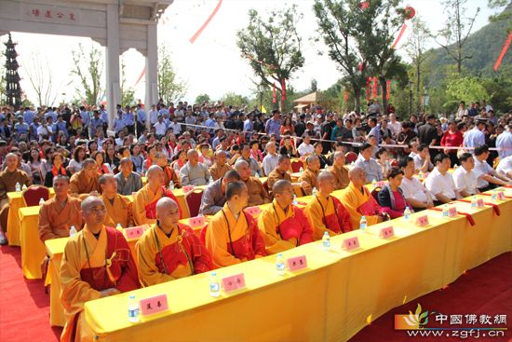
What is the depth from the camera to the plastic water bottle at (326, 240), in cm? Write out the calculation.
Edges: (326, 231), (326, 250)
Actual size parallel to the image plane ≈ 14.4 cm
Size in the image = 250 - 231 = 19 px
Focal length ≈ 430 px
Depth = focal length × actual size / size in the image = 430 × 14.4 / 19 = 325.9 cm
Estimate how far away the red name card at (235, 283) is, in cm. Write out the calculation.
Edges: (221, 286), (245, 279)
Actual size parallel to the image plane ≈ 13.5 cm
Size in the image = √((245 - 221)² + (286 - 279)²) = 25 px
Depth = focal length × actual size / size in the image = 430 × 13.5 / 25 = 232.2 cm
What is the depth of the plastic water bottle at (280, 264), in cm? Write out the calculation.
Edges: (279, 253), (281, 275)
Actual size parallel to the image plane ≈ 13.7 cm
Size in the image = √((281 - 279)² + (275 - 253)²) = 22 px
Depth = focal length × actual size / size in the image = 430 × 13.7 / 22 = 267.8 cm
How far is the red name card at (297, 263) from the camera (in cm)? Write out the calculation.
Edges: (286, 265), (306, 261)
Actual size parallel to the image plane ≈ 13.0 cm
Size in the image = √((306 - 286)² + (265 - 261)²) = 20 px
Depth = focal length × actual size / size in the image = 430 × 13.0 / 20 = 279.5 cm
